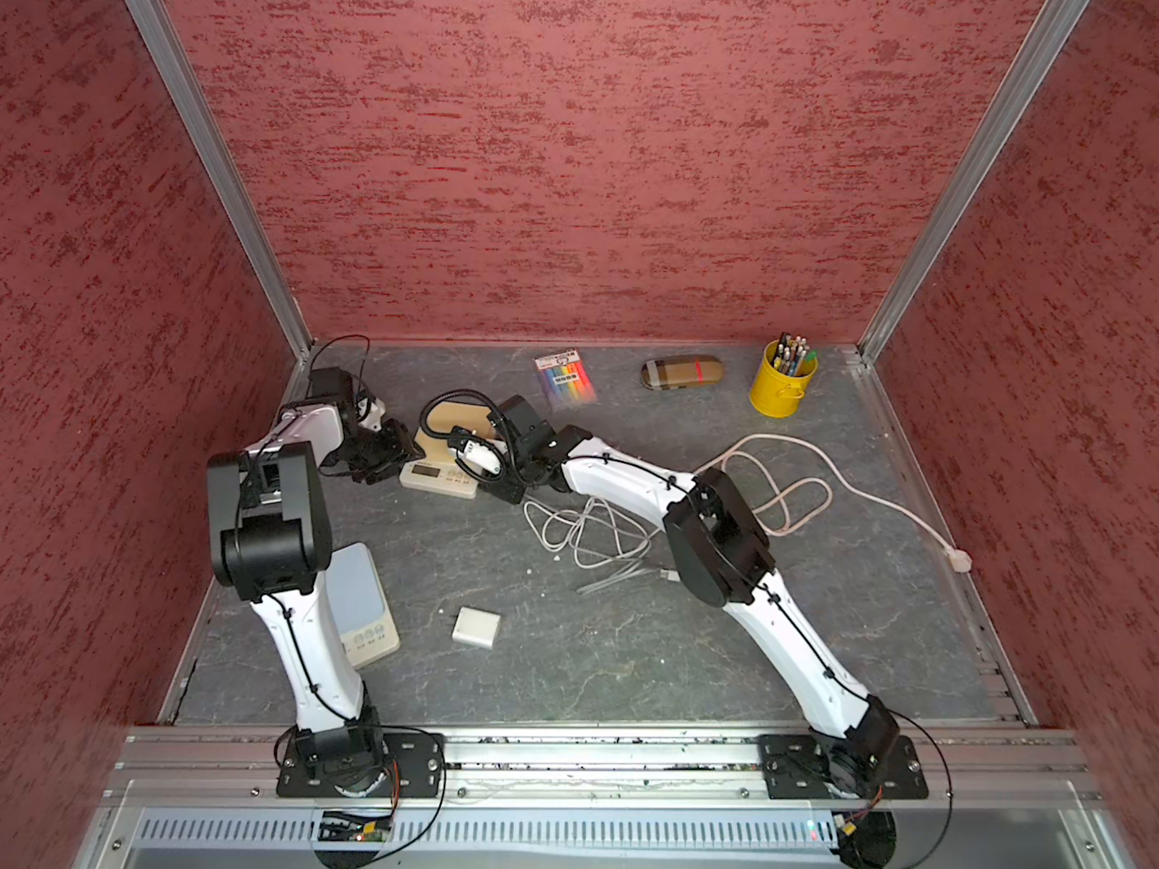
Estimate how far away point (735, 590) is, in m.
0.630
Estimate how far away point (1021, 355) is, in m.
0.869
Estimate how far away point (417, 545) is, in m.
0.948
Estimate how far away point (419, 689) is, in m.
0.815
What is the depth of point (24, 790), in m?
0.625
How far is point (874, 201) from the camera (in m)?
1.014
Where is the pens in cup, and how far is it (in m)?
(793, 350), 0.986 m
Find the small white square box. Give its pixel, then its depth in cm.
(474, 626), 85.4 cm
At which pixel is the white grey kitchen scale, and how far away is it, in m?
(368, 613), 0.868 m
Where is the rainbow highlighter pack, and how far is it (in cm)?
(566, 378), 115.1 cm
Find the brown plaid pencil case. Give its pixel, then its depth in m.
(658, 373), 1.147 m
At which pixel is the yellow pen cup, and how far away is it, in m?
(777, 393), 1.071 m
